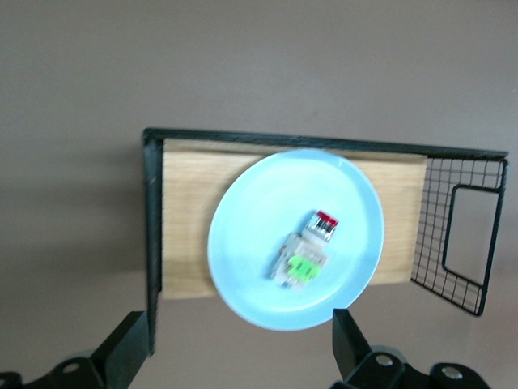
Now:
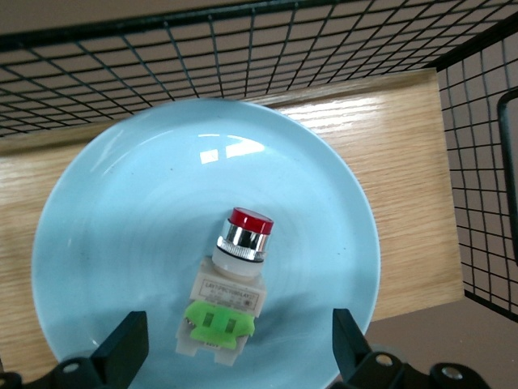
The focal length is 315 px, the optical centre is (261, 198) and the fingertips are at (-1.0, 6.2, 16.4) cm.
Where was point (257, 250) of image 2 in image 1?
[329, 234]
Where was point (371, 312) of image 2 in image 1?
[369, 278]
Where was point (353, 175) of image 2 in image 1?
[379, 204]
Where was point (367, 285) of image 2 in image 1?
[370, 264]
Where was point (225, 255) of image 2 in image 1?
[313, 235]
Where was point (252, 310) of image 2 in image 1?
[320, 265]
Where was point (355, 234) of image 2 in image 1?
[370, 236]
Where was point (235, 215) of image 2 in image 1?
[321, 214]
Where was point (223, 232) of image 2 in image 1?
[311, 222]
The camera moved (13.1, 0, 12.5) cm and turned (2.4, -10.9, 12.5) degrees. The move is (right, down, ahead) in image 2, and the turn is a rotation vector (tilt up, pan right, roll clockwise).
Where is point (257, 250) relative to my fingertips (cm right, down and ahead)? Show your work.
Same point in image 1: (329, 234)
Lens distortion: small
With the camera's turn undone = (329, 234) rotated by (-2.4, 10.9, -12.5) degrees = (404, 227)
Disparity in x = 404 - 257 = 147 px
Pixels from centre = 404 - 261 = 143 px
Depth = (focal length · move right - pixels from centre · move ahead) / disparity = (315 · 13.1 - 143 · 12.5) / 147 = (4126.5 - 1787.5) / 147 = 2339 / 147 = 15.9 cm
Right of the camera = (x - centre x) · depth / focal length = (257 - 261) · 15.9 / 315 = -0.2 cm
Down from the camera = (y - centre y) · depth / focal length = (250 - 198) · 15.9 / 315 = 2.6 cm
Offset = (right, down, depth) - fingertips = (-0.2, 2.6, 15.9) - (-1.0, 6.2, 16.4) = (0.8, -3.6, -0.5) cm
Is that point where the fingertips would close? no
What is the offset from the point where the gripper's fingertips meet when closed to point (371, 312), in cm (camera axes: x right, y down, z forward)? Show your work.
Same point in image 1: (369, 278)
Lens distortion: small
With the camera's turn undone = (369, 278) rotated by (-2.4, 10.9, -12.5) degrees = (461, 265)
Disparity in x = 461 - 371 = 90 px
Pixels from centre = 461 - 261 = 200 px
Depth = (focal length · move right - pixels from centre · move ahead) / disparity = (315 · 13.1 - 200 · 12.5) / 90 = (4126.5 - 2500) / 90 = 1626.5 / 90 = 18.1 cm
Right of the camera = (x - centre x) · depth / focal length = (371 - 261) · 18.1 / 315 = 6.3 cm
Down from the camera = (y - centre y) · depth / focal length = (312 - 198) · 18.1 / 315 = 6.6 cm
Offset = (right, down, depth) - fingertips = (6.3, 6.6, 18.1) - (-1.0, 6.2, 16.4) = (7.3, 0.4, 1.7) cm
Is that point where the fingertips would close? no
